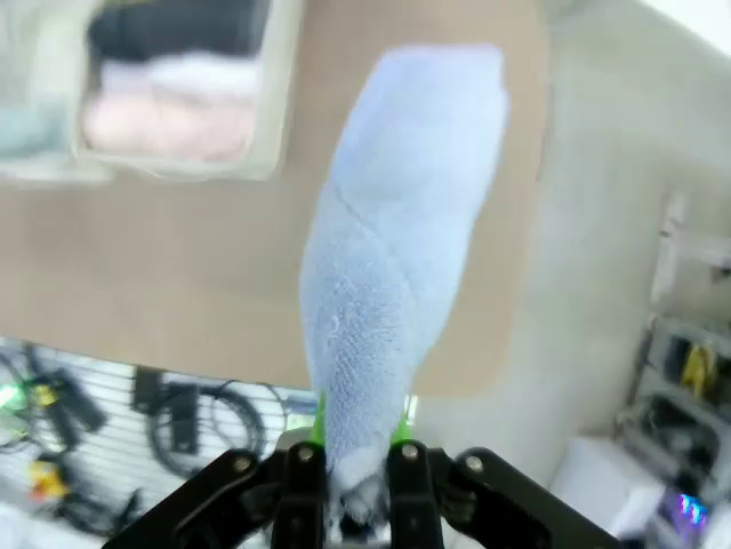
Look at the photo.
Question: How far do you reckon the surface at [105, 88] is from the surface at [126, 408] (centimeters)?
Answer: 59.7 cm.

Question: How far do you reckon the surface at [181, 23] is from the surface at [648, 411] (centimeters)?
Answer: 231.7 cm.

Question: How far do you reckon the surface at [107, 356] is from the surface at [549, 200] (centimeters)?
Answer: 155.8 cm.

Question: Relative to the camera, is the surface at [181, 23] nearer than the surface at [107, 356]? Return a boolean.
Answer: True

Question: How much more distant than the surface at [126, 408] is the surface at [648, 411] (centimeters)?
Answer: 100.4 cm.

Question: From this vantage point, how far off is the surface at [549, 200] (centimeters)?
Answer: 151.9 cm.

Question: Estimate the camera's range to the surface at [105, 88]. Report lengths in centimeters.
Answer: 36.7 cm.

